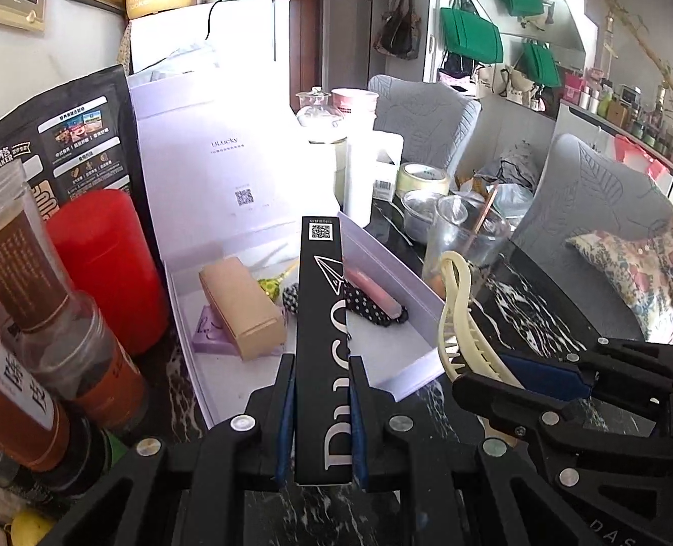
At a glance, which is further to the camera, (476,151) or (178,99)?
(476,151)

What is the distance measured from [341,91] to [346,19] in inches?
121.38

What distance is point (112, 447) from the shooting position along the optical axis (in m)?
0.15

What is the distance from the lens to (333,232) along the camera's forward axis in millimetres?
145

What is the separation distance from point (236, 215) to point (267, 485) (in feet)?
1.03

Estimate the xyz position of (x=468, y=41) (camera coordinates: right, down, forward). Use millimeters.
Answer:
(801, -1373, 1335)

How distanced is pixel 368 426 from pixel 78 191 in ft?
1.15

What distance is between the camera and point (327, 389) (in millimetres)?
99

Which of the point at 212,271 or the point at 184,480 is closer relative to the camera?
the point at 184,480

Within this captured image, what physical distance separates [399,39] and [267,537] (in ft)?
8.07

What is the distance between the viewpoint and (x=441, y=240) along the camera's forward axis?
30.4cm

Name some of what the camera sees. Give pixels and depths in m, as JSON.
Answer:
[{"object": "black carton", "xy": [323, 336], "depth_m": 0.111}]

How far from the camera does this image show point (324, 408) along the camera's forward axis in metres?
0.10

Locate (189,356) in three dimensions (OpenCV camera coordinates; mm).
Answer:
(-117, 66, 222)

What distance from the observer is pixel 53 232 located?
0.17 m

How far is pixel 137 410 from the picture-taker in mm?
209

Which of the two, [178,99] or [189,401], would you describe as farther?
[178,99]

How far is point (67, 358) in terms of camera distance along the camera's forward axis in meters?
0.14
